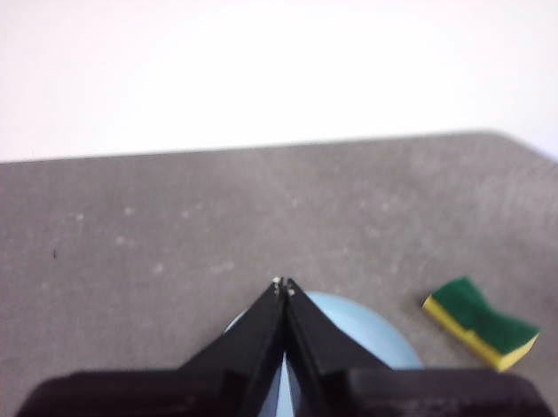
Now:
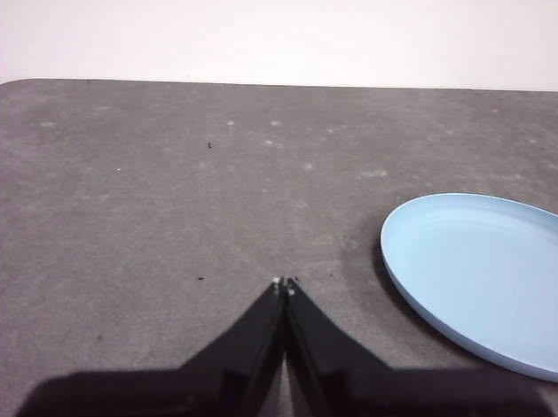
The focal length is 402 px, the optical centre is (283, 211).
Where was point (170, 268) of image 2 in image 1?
out of view
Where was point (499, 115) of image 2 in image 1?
[339, 174]
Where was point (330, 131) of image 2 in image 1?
[185, 214]
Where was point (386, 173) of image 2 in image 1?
[233, 263]
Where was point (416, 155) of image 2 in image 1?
[262, 235]
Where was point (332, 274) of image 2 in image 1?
hidden
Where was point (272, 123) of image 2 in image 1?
[126, 211]
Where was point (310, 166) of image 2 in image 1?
[161, 265]
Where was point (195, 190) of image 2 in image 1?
[36, 322]
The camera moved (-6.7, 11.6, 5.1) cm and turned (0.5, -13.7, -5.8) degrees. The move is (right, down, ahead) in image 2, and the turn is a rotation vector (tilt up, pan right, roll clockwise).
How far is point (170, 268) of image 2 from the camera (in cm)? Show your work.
In image 1: out of view, so can't triangulate
Depth by eye ≈ 30.6 cm
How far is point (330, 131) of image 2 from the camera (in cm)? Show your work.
In image 1: (185, 214)
Lens distortion: small
Corrected for the turn = (185, 214) rotated by (-0.5, 13.7, 5.8) degrees = (283, 213)
Parallax in y = 213 - 131 = 82 px
Pixels from centre = 213 - 211 = 2 px
Depth = (focal length × move down - pixels from centre × move ahead) / parallax = (402 × 11.6 - 2 × 5.1) / 82 = (4663.2 - 10.2) / 82 = 4653 / 82 = 56.7 cm
